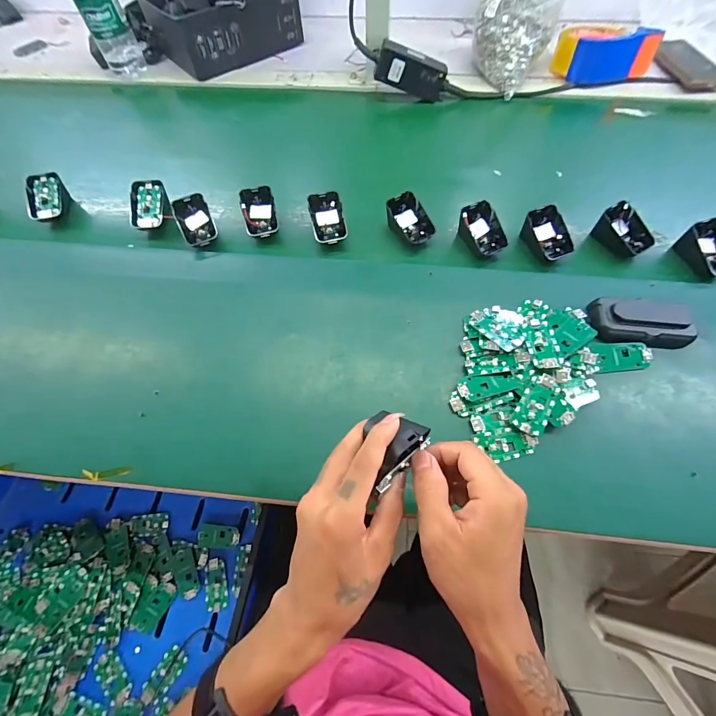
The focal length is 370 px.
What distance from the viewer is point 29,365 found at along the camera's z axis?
0.413m

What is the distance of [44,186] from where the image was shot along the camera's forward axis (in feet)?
1.700

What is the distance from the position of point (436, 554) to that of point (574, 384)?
0.832ft

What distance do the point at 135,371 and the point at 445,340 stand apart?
0.356 metres

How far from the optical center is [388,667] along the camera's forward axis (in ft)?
1.307

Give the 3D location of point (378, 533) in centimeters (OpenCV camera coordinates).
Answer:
(1.4, 12.3, 25.7)

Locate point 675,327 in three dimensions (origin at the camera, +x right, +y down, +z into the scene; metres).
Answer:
(0.350, -0.034, 0.403)

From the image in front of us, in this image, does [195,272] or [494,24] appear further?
[494,24]

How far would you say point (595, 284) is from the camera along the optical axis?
45.2 cm

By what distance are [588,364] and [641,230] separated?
0.224 meters

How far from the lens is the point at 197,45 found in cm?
64.1

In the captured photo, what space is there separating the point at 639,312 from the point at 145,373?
562mm

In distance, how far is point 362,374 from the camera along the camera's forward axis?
1.341 ft

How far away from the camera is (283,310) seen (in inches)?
17.35

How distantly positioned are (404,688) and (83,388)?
47.1 cm

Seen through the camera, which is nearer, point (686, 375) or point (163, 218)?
point (686, 375)

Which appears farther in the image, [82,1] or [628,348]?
[82,1]

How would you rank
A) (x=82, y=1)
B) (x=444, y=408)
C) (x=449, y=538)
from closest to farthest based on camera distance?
(x=449, y=538) → (x=444, y=408) → (x=82, y=1)

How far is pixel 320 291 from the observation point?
17.51 inches

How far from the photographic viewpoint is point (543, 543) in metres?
0.954

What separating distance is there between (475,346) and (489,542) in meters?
0.229

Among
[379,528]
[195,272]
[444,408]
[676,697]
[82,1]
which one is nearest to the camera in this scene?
[379,528]

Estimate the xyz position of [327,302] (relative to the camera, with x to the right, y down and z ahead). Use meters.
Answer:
(-0.036, -0.066, 0.439)
